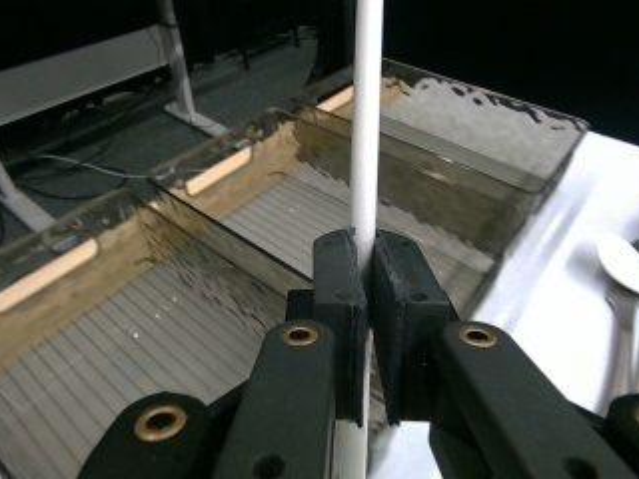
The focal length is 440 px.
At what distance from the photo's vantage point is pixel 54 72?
4.803 ft

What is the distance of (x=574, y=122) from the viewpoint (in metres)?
0.440

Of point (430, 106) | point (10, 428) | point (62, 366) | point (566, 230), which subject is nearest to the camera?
point (10, 428)

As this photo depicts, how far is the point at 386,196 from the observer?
430 mm

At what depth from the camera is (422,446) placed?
0.276 metres

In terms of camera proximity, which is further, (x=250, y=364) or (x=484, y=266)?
(x=484, y=266)

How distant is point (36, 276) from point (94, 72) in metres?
1.516

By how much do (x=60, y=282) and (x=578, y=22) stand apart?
79.2 cm

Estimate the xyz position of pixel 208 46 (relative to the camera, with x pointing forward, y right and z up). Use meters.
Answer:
(2.398, -0.612, 1.067)

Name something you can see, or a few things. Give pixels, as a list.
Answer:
- chopstick [364, 120]

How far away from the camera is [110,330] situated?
333 millimetres

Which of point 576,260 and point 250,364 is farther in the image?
point 576,260

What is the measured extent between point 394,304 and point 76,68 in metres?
1.772

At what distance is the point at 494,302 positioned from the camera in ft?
1.175

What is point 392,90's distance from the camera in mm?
550

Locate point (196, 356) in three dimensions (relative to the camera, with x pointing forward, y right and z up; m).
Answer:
(0.317, -0.090, -0.086)

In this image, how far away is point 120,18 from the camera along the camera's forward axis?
1.815 m

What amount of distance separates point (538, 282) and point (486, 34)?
581 mm
